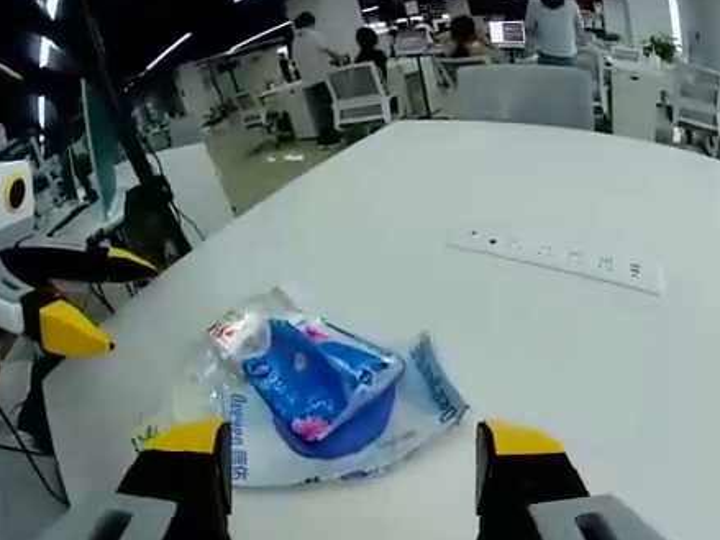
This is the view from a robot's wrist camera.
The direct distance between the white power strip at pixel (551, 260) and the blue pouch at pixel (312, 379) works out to 30.7cm.
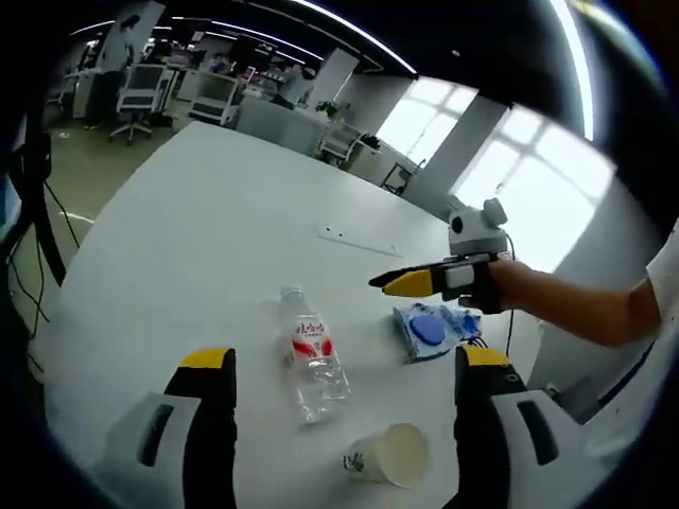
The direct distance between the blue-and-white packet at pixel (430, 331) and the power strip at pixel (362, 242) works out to 27.8cm.
